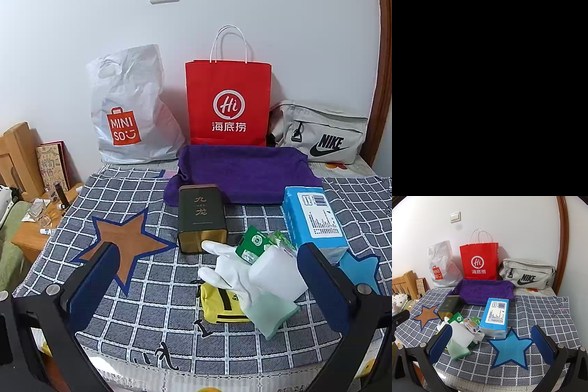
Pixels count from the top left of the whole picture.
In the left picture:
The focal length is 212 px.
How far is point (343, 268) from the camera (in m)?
0.30
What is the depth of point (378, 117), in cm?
60.8
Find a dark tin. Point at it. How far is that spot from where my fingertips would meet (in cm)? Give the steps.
Where the fingertips would meet: pixel (208, 239), depth ≈ 13.1 cm
Dark tin: pixel (200, 218), depth ≈ 33.8 cm
Forward = object depth - fingertip depth = 33.8 - 13.1 = 20.7 cm
Right of the fingertips ≈ -1.3 cm
Down from the fingertips ≈ 2.1 cm
Straight-line distance = √(forward² + right² + down²) = √(20.7² + (-1.3)² + 2.1²) = 20.8 cm
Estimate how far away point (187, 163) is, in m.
0.56
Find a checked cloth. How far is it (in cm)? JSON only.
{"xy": [151, 316], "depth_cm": 25.5}
